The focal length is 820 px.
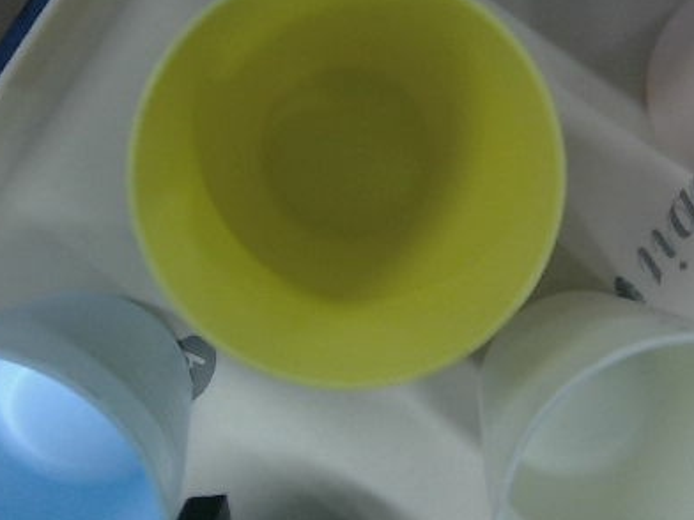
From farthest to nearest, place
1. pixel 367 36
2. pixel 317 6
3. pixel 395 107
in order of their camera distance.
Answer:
pixel 395 107 > pixel 367 36 > pixel 317 6

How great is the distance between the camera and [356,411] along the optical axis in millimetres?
238

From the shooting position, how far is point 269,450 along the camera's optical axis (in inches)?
9.46

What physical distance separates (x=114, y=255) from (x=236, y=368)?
0.151ft

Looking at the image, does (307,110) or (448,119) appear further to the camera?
(307,110)

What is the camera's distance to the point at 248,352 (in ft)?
0.491

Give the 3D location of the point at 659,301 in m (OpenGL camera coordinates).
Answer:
(0.089, -0.012, -0.230)

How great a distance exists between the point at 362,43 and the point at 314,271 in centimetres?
5.6

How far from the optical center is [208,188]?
0.181 meters

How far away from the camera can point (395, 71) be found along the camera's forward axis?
202 mm

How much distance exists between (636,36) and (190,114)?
5.05 inches

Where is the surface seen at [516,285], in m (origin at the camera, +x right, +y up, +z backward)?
(0.031, -0.005, -0.148)

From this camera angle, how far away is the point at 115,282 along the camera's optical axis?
23.1 centimetres

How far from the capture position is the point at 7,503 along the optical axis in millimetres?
218

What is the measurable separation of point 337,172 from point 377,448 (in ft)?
0.268

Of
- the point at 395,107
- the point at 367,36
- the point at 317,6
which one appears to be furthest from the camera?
the point at 395,107

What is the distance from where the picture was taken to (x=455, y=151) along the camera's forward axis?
7.71 inches

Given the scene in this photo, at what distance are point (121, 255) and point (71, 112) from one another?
1.60 inches

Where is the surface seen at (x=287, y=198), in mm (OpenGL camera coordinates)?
(-16, 16, -220)

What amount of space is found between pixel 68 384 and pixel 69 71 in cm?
10.5

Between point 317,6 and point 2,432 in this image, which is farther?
point 2,432

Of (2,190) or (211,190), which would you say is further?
(2,190)

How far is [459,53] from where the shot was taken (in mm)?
161
